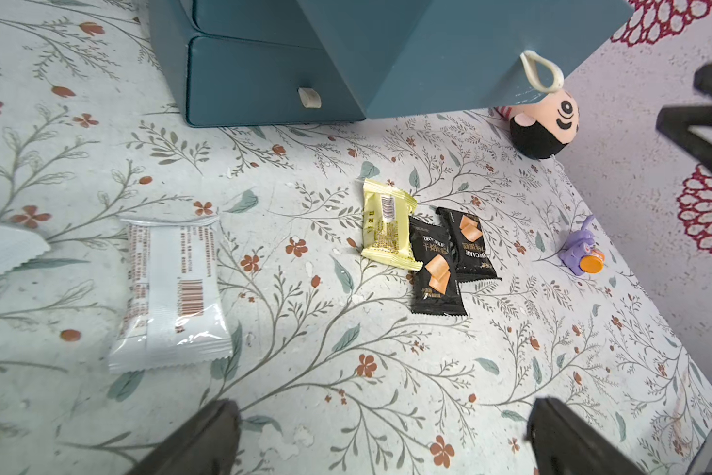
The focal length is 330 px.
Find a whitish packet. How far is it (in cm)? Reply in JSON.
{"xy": [174, 330], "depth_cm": 16.9}
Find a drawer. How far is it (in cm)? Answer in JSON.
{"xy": [427, 42], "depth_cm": 10.5}
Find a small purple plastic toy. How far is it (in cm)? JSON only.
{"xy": [578, 255], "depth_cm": 41.9}
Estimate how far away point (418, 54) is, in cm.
10.8
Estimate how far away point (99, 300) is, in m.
0.170
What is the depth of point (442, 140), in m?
0.446
